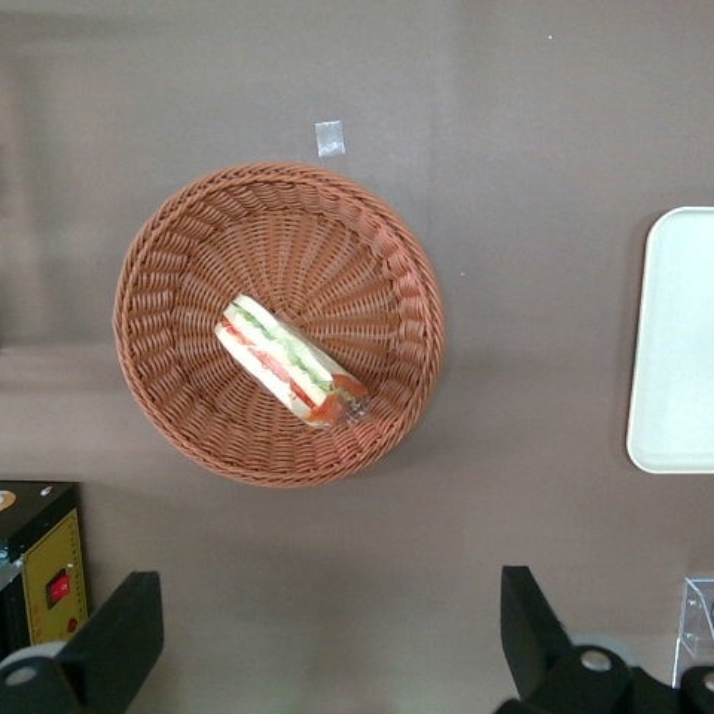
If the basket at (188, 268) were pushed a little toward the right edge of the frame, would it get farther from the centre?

no

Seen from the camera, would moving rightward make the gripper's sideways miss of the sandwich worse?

yes

